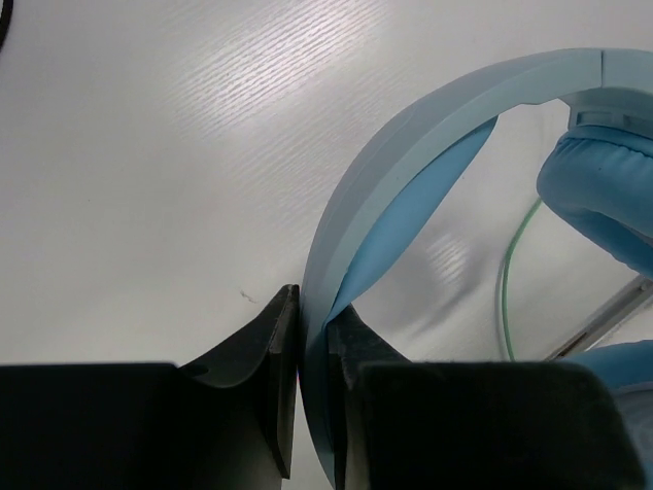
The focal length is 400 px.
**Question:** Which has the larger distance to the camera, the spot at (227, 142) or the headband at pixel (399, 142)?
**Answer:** spot at (227, 142)

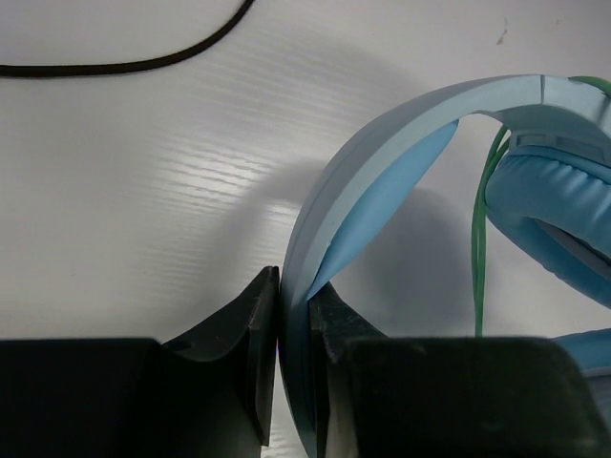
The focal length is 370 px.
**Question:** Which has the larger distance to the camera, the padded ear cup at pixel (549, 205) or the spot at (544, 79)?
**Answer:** padded ear cup at pixel (549, 205)

